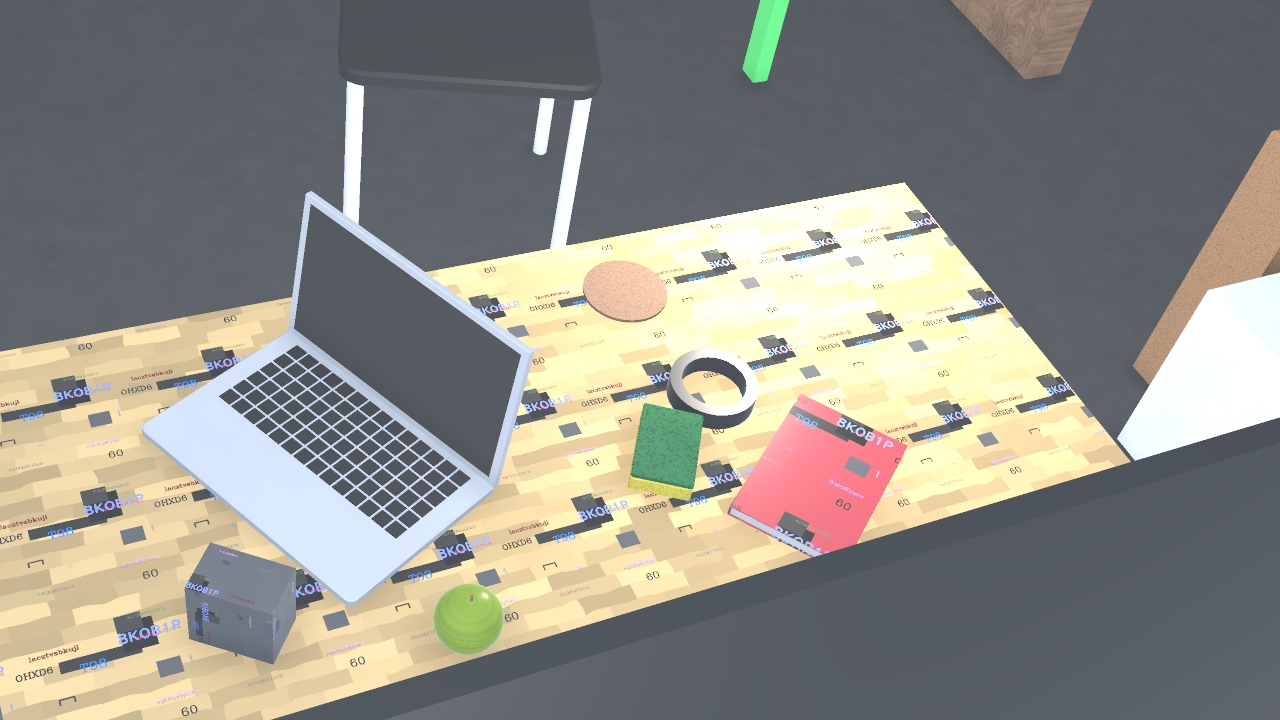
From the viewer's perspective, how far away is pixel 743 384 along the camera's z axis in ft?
5.679

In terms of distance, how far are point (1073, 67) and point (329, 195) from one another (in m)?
1.872

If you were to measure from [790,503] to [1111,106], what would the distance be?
7.526ft

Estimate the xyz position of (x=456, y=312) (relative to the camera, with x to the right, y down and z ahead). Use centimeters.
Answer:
(-18.4, -4.8, 149.1)

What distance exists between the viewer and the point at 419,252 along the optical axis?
282.0 centimetres

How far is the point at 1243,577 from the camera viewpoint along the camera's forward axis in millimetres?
1266

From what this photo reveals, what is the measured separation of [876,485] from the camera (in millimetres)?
1658

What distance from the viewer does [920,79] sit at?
3.501 m

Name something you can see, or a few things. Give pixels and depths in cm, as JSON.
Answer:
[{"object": "book", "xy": [818, 479], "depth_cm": 165.0}, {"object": "laptop", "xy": [356, 412], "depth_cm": 160.8}]

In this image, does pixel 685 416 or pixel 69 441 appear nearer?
pixel 69 441

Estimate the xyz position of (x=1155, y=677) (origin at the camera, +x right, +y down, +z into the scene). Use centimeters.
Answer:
(47.4, 29.2, 136.8)

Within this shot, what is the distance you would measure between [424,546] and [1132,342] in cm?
191.6

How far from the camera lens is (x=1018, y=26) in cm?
355.2

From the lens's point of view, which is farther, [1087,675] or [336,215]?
[336,215]

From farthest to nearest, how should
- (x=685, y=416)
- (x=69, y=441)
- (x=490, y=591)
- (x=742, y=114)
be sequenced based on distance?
1. (x=742, y=114)
2. (x=685, y=416)
3. (x=69, y=441)
4. (x=490, y=591)

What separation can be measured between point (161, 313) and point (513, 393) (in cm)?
132.8

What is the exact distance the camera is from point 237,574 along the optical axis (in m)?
1.360

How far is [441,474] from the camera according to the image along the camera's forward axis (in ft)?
5.154
